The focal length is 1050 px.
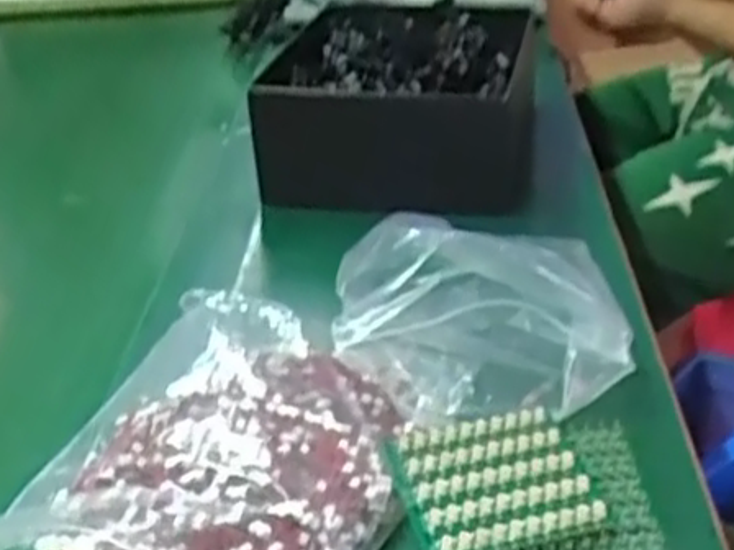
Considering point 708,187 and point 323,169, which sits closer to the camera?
point 323,169

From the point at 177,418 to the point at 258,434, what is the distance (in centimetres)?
5.5

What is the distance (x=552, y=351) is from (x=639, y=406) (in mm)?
53

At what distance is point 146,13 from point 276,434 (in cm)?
110.4

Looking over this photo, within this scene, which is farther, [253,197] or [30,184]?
[30,184]

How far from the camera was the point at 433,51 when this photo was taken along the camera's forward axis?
0.81 metres

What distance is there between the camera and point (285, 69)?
823mm

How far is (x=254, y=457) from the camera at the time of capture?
1.449 ft

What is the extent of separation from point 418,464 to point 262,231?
0.30m

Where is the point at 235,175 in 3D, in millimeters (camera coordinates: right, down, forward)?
(-90, -68, 743)

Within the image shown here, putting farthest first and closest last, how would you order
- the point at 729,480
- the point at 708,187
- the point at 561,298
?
the point at 708,187 > the point at 729,480 > the point at 561,298

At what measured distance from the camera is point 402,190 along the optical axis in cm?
91.3

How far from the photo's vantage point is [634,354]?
0.53m

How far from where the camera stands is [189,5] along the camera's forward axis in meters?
1.41

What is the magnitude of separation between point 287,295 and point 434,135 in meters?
0.19

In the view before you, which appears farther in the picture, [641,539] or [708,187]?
[708,187]

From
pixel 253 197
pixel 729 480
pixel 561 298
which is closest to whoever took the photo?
pixel 561 298

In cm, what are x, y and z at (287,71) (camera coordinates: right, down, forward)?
(-6.0, -15.7, 82.4)

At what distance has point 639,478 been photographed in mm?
463

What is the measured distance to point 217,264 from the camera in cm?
71.7

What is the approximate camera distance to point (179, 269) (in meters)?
0.74

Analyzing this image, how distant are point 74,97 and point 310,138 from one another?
0.81 m

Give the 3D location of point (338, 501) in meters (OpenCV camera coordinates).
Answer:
(-0.012, 0.094, 0.434)
